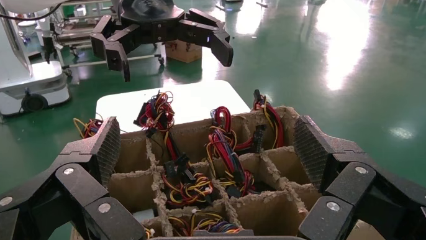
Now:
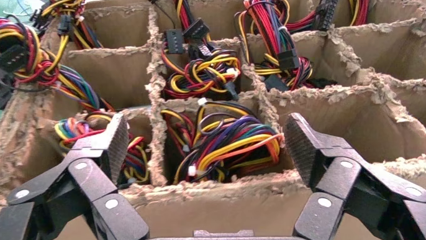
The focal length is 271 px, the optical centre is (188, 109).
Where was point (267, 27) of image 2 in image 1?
[224, 155]
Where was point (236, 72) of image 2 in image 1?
[210, 189]
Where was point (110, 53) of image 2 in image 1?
[125, 176]
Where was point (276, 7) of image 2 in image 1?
[227, 136]
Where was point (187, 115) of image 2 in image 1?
[184, 218]
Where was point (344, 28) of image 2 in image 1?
[269, 151]
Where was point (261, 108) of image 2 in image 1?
[227, 210]
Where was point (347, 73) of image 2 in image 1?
[273, 180]
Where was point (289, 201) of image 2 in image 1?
out of view
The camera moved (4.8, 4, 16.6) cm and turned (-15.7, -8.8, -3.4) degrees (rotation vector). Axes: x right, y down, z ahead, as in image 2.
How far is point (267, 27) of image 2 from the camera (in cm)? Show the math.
In image 1: (224, 155)
Lens distortion: small
With the camera's turn undone = (224, 155) rotated by (15.7, 8.8, 3.4) degrees = (267, 84)
Parallax in y = 84 - 27 = 57 px
Pixels from centre = 84 - 109 = -25 px
Depth = (focal length × move down - pixels from centre × move ahead) / parallax = (271 × 4 - (-25) × 16.6) / 57 = (1084 - (-415)) / 57 = 1499 / 57 = 26.3 cm
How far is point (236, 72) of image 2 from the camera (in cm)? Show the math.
In image 1: (210, 189)
Lens distortion: small
With the camera's turn undone = (210, 189) rotated by (15.7, 8.8, 3.4) degrees = (249, 116)
Parallax in y = 116 - 72 = 44 px
Pixels from centre = 116 - 109 = 7 px
Depth = (focal length × move down - pixels from centre × move ahead) / parallax = (271 × 4 - 7 × 16.6) / 44 = (1084 - 116.2) / 44 = 967.8 / 44 = 22.0 cm
